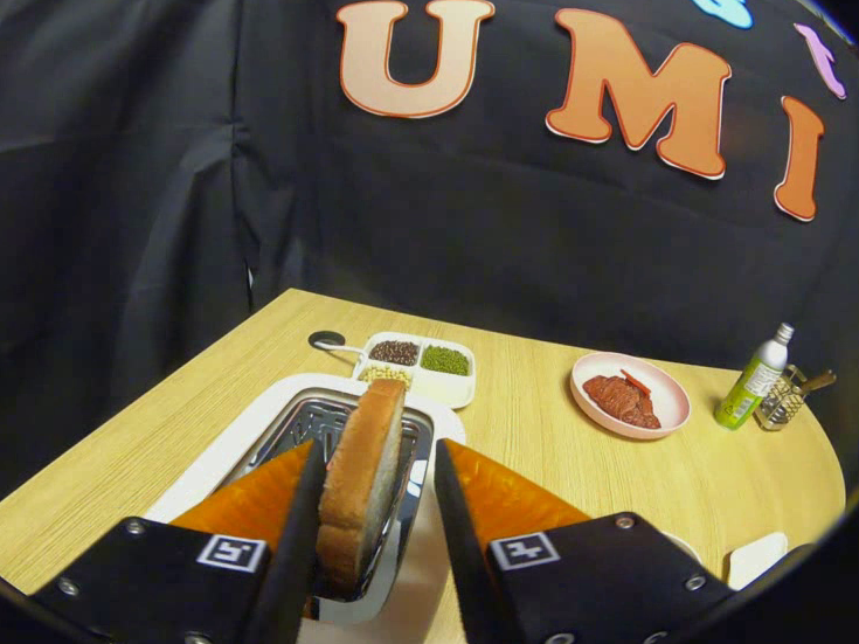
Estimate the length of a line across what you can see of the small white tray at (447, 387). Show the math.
Real size ≈ 16.7 cm
Edge pixels: (362, 347), (475, 382)
Apparent size = √((475 − 362)² + (382 − 347)²) = 118 px
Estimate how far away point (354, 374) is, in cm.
46.0
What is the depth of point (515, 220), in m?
0.681
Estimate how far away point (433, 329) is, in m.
0.641
